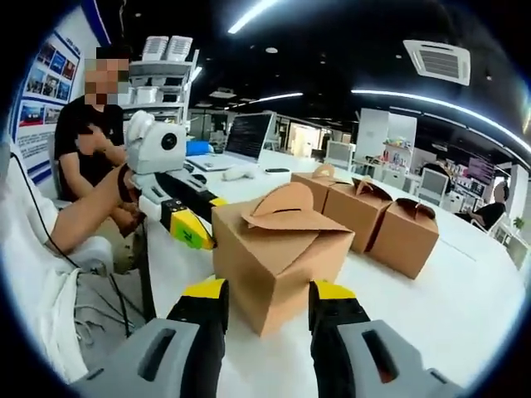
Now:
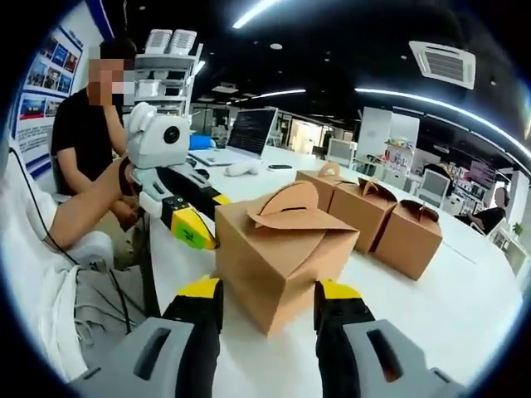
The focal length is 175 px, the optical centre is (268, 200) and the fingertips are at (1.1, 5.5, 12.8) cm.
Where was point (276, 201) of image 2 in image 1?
[269, 202]
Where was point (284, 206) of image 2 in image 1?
[277, 207]
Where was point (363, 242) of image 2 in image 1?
[359, 242]
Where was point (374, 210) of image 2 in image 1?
[368, 209]
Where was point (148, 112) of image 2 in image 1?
[147, 120]
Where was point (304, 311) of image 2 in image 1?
[303, 311]
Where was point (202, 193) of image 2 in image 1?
[199, 197]
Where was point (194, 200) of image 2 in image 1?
[192, 203]
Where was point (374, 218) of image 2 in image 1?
[368, 217]
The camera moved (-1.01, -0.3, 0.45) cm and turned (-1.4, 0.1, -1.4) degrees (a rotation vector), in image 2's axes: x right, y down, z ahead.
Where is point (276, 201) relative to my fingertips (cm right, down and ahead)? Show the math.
Same point in image 1: (269, 202)
Lens distortion: small
With the camera's turn undone = (269, 202) rotated by (1.4, -0.1, 1.4) degrees = (269, 198)
Disparity in x = 269 - 276 = -7 px, too small to triangulate
Estimated depth: about 12.9 cm
Right of the camera = (x - centre x) * depth / focal length = (276 - 268) * 12.9 / 175 = 0.6 cm
Down from the camera = (y - centre y) * depth / focal length = (201 - 200) * 12.9 / 175 = 0.1 cm
From the fingertips = (right, down, depth) - fingertips = (0.6, 0.1, 12.9) - (1.1, 5.5, 12.8) = (-0.5, -5.4, 0.1) cm
Between the fingers? no
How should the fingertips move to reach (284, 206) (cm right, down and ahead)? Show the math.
Same point in image 1: (277, 207)
Lens distortion: small
With the camera's turn undone = (277, 207) rotated by (1.4, -0.1, 1.4) degrees = (277, 203)
Disparity in x = 277 - 284 = -7 px, too small to triangulate
Estimated depth: about 13.6 cm
Right of the camera = (x - centre x) * depth / focal length = (284 - 268) * 13.6 / 175 = 1.2 cm
Down from the camera = (y - centre y) * depth / focal length = (206 - 200) * 13.6 / 175 = 0.5 cm
From the fingertips = (right, down, depth) - fingertips = (1.2, 0.5, 13.6) - (1.1, 5.5, 12.8) = (0.1, -5.0, 0.8) cm
Between the fingers? no
